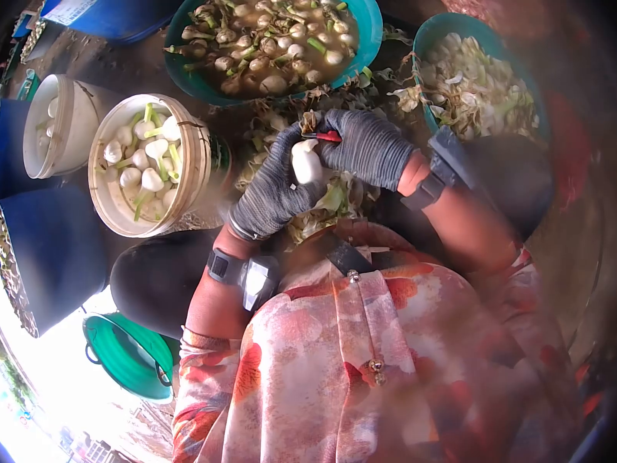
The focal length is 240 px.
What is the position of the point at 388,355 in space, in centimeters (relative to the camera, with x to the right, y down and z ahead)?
(6.0, 9.2, 15.2)

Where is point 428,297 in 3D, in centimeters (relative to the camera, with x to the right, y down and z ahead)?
(10.6, 5.7, 18.4)

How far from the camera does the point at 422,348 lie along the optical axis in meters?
0.150

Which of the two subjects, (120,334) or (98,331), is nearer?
(98,331)

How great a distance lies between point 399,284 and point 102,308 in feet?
4.176

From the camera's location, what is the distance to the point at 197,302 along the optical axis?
0.909 ft

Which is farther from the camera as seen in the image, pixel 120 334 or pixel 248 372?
pixel 120 334

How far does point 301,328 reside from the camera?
7.44 inches

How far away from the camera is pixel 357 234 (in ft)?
1.060

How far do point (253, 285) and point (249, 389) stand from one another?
125 mm

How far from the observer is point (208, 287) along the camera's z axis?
0.273 metres

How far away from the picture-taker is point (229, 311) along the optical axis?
0.270 m

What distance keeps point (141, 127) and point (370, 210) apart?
59.1 centimetres

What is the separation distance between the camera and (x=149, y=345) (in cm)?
69.3

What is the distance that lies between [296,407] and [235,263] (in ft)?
0.603

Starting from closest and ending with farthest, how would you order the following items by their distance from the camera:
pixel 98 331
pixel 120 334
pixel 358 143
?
1. pixel 358 143
2. pixel 98 331
3. pixel 120 334

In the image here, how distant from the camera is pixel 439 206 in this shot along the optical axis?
23.1 centimetres

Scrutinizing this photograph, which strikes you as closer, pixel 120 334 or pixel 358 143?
pixel 358 143

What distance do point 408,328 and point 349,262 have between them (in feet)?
0.360

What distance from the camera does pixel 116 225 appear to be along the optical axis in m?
0.372

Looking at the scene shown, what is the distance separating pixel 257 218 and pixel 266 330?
12.2cm

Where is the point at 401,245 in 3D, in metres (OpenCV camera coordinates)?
(0.136, 0.020, 0.329)

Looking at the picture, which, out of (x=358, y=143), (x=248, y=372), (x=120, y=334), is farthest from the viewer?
(x=120, y=334)
